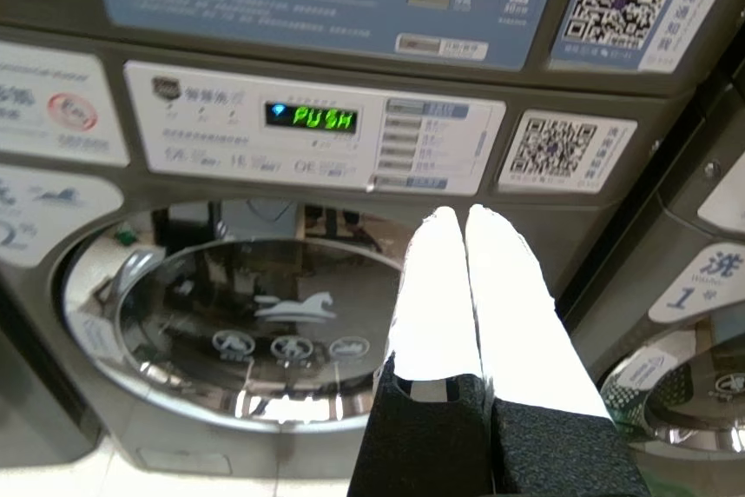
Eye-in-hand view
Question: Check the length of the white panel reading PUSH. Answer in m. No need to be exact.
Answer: It's 0.28 m long.

